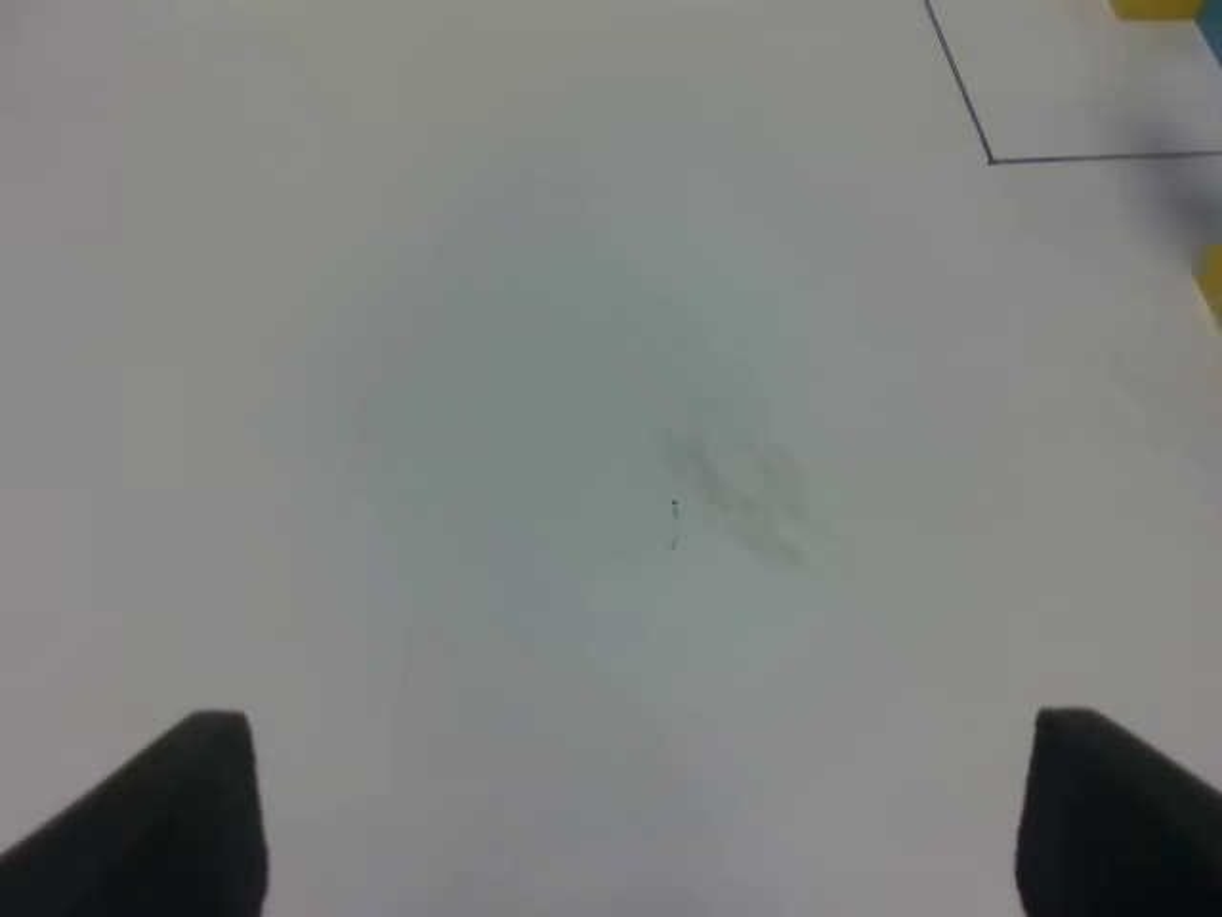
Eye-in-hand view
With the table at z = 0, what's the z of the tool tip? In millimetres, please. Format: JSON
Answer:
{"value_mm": 236}
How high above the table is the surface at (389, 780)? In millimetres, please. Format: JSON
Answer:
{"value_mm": 0}
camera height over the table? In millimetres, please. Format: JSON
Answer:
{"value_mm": 355}
